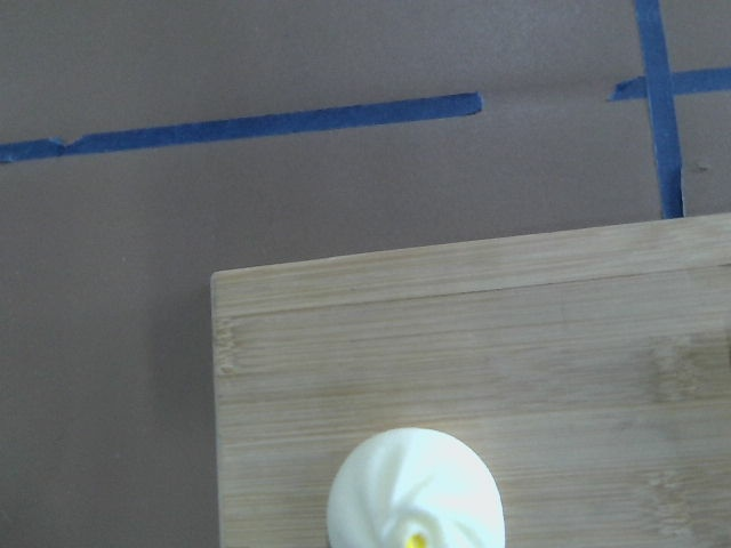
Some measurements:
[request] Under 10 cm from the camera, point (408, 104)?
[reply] no
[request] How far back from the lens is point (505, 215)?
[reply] 22.0 cm
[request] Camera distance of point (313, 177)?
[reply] 23.3 cm
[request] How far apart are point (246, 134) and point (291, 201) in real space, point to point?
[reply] 3.9 cm
